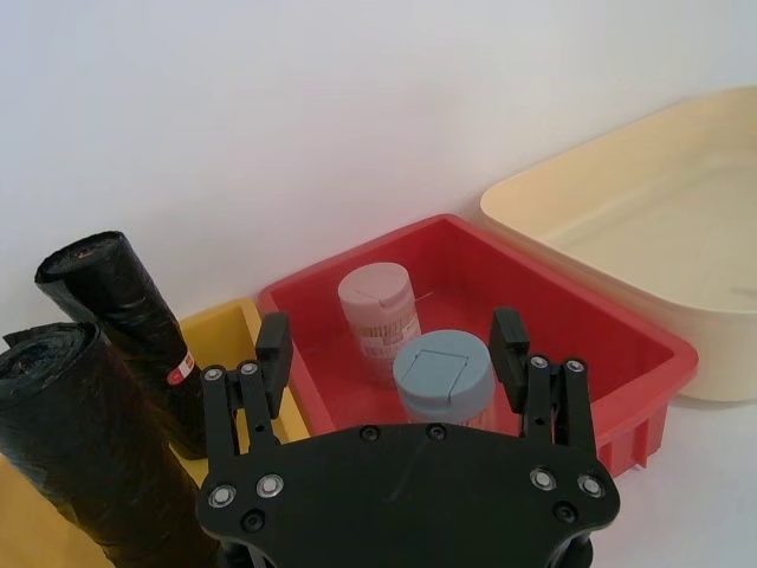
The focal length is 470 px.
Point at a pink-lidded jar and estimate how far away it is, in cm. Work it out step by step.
Position in the image: (379, 310)
Opposite edges: (351, 330), (415, 310)
Span in pixels = sqrt((415 - 351)**2 + (330 - 310)**2) = 67 px
Real span ~ 4.7 cm
Depth = focal length * real span / span in pixels = 470 * 4.7 / 67 = 33.0 cm
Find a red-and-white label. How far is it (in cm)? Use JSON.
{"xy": [181, 369], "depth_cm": 28.3}
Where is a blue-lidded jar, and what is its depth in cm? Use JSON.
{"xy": [440, 376], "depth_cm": 23.2}
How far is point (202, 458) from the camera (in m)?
0.308
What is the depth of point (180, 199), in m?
0.322
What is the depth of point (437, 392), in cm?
22.5
